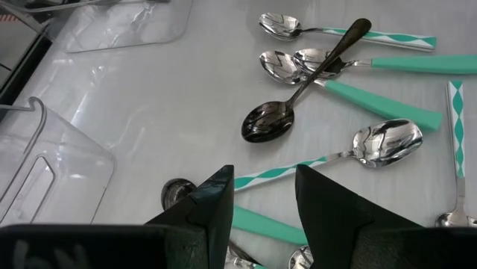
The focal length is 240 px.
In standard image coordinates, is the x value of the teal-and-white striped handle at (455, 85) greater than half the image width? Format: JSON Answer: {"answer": "yes"}
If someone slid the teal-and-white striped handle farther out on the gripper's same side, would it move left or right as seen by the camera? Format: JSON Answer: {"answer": "right"}
